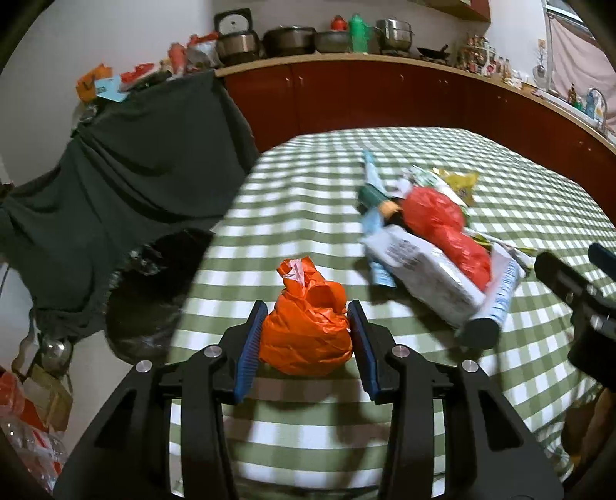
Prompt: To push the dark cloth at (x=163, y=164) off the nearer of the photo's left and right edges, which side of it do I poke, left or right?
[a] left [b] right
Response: [b]

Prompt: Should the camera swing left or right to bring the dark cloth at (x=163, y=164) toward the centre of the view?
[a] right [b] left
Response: [b]

